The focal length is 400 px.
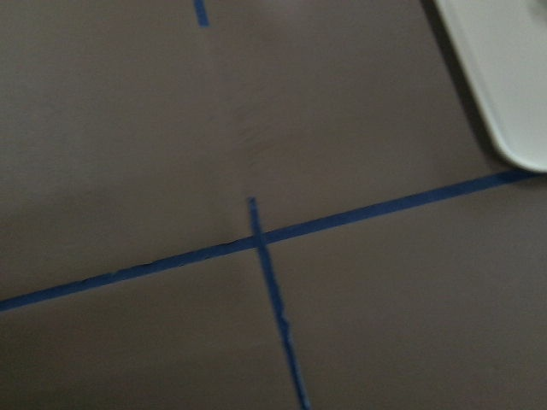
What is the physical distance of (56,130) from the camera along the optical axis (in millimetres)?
380

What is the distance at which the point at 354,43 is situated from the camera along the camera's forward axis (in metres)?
0.343

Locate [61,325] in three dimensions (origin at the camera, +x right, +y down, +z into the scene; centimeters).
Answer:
(-19.0, 10.5, 35.4)

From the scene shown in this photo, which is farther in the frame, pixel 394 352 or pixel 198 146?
pixel 198 146

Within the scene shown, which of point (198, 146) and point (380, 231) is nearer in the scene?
point (380, 231)

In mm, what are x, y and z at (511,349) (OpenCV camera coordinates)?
(175, 105, 291)

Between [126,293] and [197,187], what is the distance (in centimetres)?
11.1

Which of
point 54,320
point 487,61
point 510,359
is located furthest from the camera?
point 54,320

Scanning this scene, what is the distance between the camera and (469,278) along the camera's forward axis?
0.303 m

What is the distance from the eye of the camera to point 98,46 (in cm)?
38.6

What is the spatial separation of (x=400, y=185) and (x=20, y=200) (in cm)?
34.8

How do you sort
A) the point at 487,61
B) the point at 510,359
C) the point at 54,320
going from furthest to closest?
the point at 54,320, the point at 487,61, the point at 510,359

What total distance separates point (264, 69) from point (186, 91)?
7.4cm

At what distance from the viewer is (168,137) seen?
360mm

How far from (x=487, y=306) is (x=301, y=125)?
20.3cm

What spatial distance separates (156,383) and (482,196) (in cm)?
30.4

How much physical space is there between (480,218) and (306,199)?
13.6cm

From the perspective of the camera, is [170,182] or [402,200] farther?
[170,182]

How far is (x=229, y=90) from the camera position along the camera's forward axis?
35.7 cm

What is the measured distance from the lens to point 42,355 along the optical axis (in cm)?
35.3

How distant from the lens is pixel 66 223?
1.198ft

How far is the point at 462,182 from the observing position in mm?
312

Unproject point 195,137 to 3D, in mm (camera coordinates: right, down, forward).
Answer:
(-70, -63, 356)
